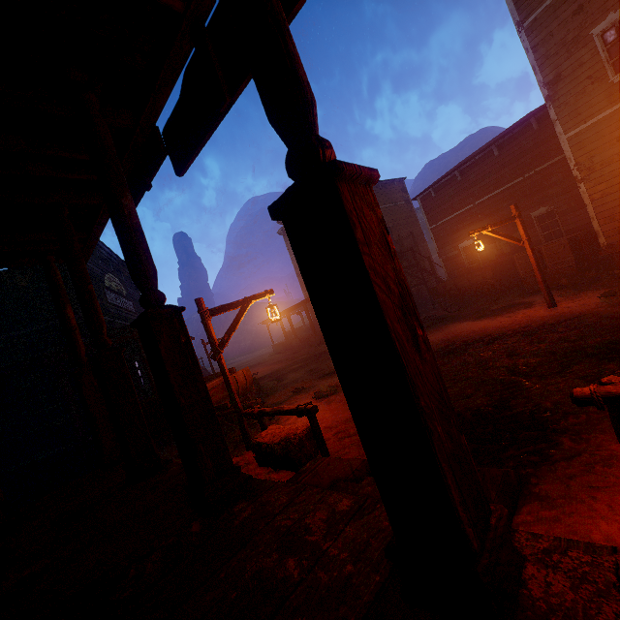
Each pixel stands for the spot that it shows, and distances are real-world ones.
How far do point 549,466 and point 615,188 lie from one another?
11.1 metres

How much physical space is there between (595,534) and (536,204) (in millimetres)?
15821

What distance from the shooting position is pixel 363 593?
129 centimetres

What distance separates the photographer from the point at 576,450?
124 inches

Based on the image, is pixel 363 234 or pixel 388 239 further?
pixel 388 239

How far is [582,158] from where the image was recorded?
10125 millimetres

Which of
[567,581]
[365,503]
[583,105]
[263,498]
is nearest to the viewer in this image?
[567,581]

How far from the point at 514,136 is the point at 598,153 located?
519cm

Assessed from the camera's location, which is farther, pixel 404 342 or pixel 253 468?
pixel 253 468

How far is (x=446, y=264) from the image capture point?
1906 cm

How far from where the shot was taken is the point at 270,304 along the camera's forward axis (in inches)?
265

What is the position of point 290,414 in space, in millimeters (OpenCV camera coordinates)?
(-325, 1703, 5070)

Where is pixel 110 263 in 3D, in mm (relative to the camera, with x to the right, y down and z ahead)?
(-10275, -2375, 16000)

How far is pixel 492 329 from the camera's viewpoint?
945 cm

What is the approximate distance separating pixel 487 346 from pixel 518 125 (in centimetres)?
1160

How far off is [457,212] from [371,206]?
18798 millimetres

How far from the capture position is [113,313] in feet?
46.2

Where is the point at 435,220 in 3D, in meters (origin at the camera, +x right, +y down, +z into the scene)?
(7.61, -5.43, 18.80)

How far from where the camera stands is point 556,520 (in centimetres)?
245

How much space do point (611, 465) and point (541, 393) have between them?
189cm

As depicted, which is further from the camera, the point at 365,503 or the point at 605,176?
the point at 605,176

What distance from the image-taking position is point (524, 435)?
3662 millimetres

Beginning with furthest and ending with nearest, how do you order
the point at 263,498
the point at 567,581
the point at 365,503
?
1. the point at 263,498
2. the point at 365,503
3. the point at 567,581
